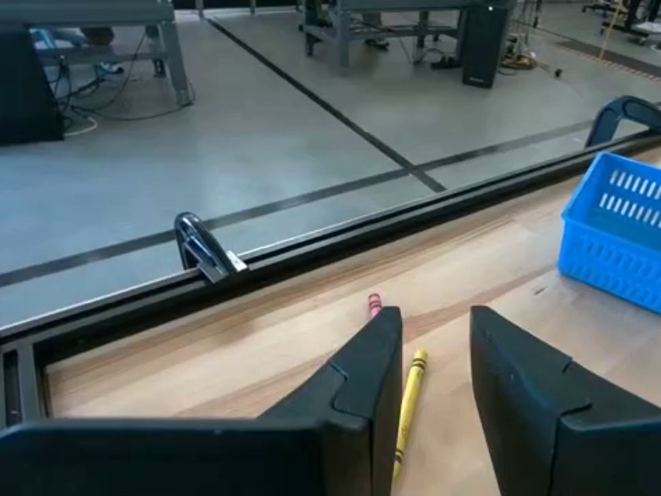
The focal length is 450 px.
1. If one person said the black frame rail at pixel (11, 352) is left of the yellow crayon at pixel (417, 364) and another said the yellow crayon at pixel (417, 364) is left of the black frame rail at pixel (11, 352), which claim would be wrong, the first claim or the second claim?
the second claim
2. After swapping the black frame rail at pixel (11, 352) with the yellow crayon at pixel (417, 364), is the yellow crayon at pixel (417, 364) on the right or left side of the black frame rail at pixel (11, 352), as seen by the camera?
left
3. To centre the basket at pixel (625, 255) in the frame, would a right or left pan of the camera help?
right
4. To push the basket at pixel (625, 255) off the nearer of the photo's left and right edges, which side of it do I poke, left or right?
left
